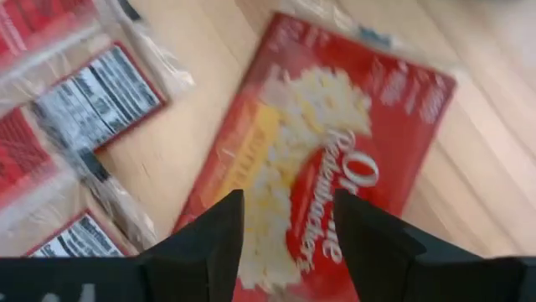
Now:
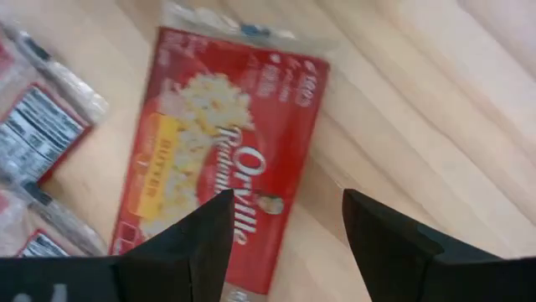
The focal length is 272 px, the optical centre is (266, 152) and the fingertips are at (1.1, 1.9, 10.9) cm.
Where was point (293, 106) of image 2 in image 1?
[417, 119]
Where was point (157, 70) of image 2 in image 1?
[265, 55]
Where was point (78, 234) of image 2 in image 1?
[130, 222]
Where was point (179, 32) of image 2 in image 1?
[299, 21]
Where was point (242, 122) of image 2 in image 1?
[358, 126]
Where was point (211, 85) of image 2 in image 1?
[328, 82]
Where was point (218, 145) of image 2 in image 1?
[325, 146]
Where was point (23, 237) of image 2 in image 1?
[66, 215]
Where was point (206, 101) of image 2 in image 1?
[319, 97]
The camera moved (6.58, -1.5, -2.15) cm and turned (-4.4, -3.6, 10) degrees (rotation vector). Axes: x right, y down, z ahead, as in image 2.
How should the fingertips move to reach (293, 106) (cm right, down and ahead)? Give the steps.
In image 1: (417, 119)
Lens distortion: small
With the camera's turn undone = (417, 119) rotated by (4.4, 3.6, -10) degrees = (432, 67)
Disparity in x = 432 - 293 = 139 px
Pixels from centre = 432 - 266 = 166 px
Depth = (focal length * move right - pixels from centre * move ahead) / disparity = (272 * 6.58 - 166 * (-2.15)) / 139 = (1789.76 - (-356.9)) / 139 = 2146.66 / 139 = 15.4 cm
Right of the camera = (x - centre x) * depth / focal length = (293 - 266) * 15.4 / 272 = 1.5 cm
Down from the camera = (y - centre y) * depth / focal length = (106 - 152) * 15.4 / 272 = -2.6 cm
Offset = (right, down, depth) - fingertips = (1.5, -2.6, 15.4) - (1.1, 1.9, 10.9) = (0.4, -4.5, 4.5) cm
Is that point where the fingertips would close? no
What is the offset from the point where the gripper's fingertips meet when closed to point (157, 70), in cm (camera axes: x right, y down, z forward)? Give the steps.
In image 1: (265, 55)
Lens distortion: small
With the camera's turn undone = (265, 55) rotated by (4.4, 3.6, -10) degrees = (263, 31)
Disparity in x = 263 - 157 = 106 px
Pixels from centre = 263 - 266 = -3 px
Depth = (focal length * move right - pixels from centre * move ahead) / disparity = (272 * 6.58 - (-3) * (-2.15)) / 106 = (1789.76 - 6.45) / 106 = 1783.31 / 106 = 16.8 cm
Right of the camera = (x - centre x) * depth / focal length = (157 - 266) * 16.8 / 272 = -6.7 cm
Down from the camera = (y - centre y) * depth / focal length = (70 - 152) * 16.8 / 272 = -5.1 cm
Offset = (right, down, depth) - fingertips = (-6.7, -5.1, 16.8) - (1.1, 1.9, 10.9) = (-7.8, -7.0, 5.9) cm
Is that point where the fingertips would close? no
